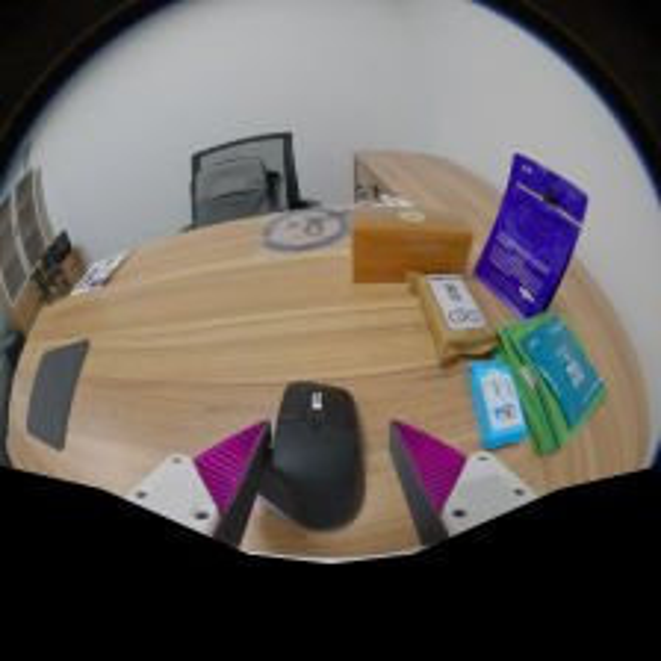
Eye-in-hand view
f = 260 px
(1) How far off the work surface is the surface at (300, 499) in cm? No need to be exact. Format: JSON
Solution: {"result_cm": 3}
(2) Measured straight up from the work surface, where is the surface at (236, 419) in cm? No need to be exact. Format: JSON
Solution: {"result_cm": 0}
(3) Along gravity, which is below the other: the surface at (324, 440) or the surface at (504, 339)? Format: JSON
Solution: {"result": "surface at (504, 339)"}
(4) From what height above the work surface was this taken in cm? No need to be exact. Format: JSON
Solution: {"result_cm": 21}
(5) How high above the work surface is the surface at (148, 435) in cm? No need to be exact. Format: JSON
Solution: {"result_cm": 0}
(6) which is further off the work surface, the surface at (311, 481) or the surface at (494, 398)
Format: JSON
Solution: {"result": "surface at (311, 481)"}
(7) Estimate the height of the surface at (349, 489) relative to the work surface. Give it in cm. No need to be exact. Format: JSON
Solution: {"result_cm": 3}
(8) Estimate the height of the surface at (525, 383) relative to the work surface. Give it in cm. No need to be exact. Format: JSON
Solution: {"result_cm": 2}
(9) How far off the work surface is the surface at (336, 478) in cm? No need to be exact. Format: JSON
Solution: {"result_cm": 4}
